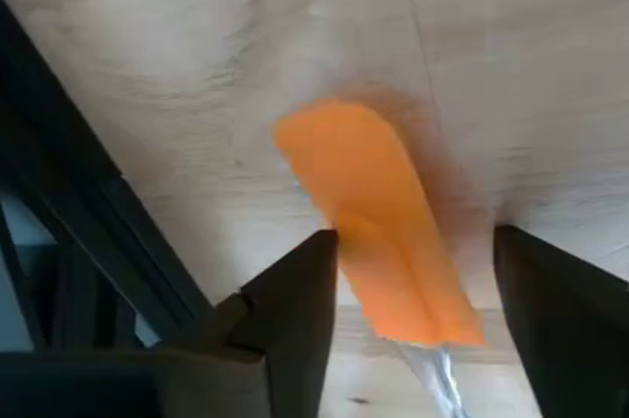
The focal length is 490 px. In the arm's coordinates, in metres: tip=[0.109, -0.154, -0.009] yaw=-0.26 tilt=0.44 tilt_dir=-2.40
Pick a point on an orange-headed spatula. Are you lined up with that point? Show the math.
Orange-headed spatula: at (370, 221)
Where the gripper would land: (411, 243)
Offset right in the image ≈ -0.010 m
Offset up in the image ≈ 0.005 m
Image right, in the arm's axes = (cos(yaw), sin(yaw)) = (cos(-0.26), sin(-0.26)) = (0.966, -0.257)
Image up, in the arm's axes = (-sin(yaw), cos(yaw)) = (0.257, 0.966)
Move = offset right * image right + offset up * image up = -0.010 * (0.966, -0.257) + 0.005 * (0.257, 0.966) = (-0.008, 0.007) m
New position = tip + move = (0.109, -0.154) + (-0.008, 0.007) = (0.101, -0.147) m
Distance to move = sqrt((-0.008)^2 + 0.007^2) = 0.011 m
Lined up (within 0.02 m)? 0.011 < 0.02, so yes
